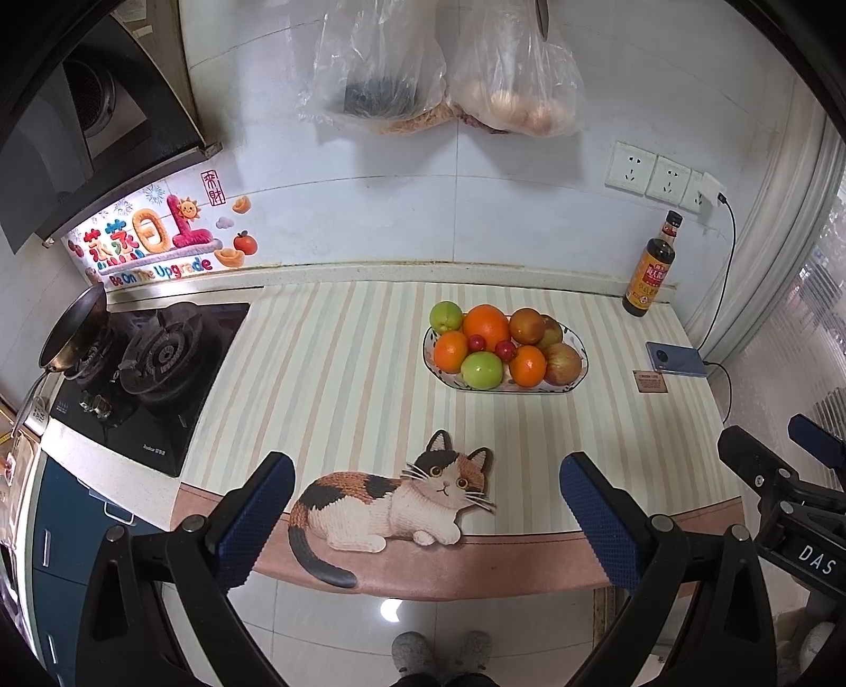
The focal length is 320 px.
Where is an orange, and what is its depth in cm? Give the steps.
Location: (527, 368)
Edge pixels: (518, 384), (538, 349)
Size in the image = √((538 - 518)² + (384 - 349)²) = 40 px
Real size ≈ 5.9 cm
Depth = focal length · real size / size in the image = 320 · 5.9 / 40 = 47.2 cm
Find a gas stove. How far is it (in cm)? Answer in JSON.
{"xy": [165, 384], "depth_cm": 47.6}
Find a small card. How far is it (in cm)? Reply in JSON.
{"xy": [650, 382], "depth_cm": 48.8}
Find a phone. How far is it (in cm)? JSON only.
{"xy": [668, 359], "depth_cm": 51.0}
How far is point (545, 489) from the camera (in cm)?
39.3
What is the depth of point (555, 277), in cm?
61.0
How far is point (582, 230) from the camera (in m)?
0.52
